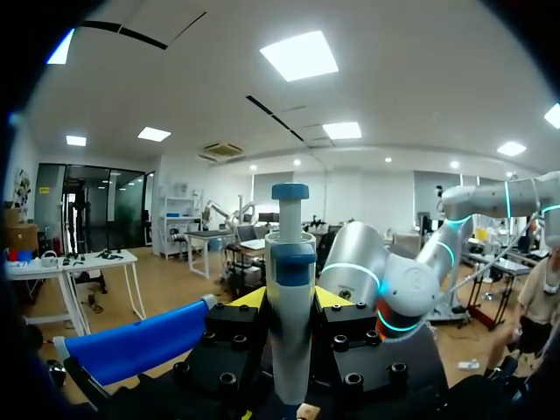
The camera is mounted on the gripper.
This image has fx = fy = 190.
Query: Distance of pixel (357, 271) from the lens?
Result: I'd estimate 25.2 centimetres.
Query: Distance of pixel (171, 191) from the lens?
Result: I'd estimate 408.0 centimetres.
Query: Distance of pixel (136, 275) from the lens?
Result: I'd estimate 120.0 centimetres.
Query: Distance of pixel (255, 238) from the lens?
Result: I'd estimate 252.2 centimetres.
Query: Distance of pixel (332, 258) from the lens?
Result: I'd estimate 29.6 centimetres.
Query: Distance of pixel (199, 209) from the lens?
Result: I'd estimate 472.1 centimetres.
